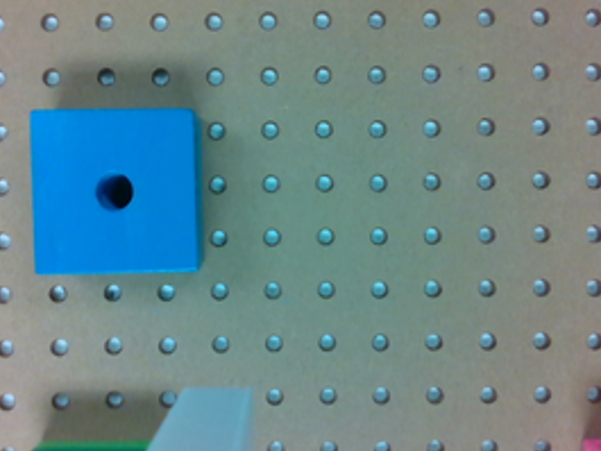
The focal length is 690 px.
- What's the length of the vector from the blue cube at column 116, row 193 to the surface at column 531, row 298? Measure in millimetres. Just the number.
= 200
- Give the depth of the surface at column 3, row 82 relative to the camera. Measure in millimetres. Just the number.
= 325
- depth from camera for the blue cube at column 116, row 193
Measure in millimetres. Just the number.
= 316
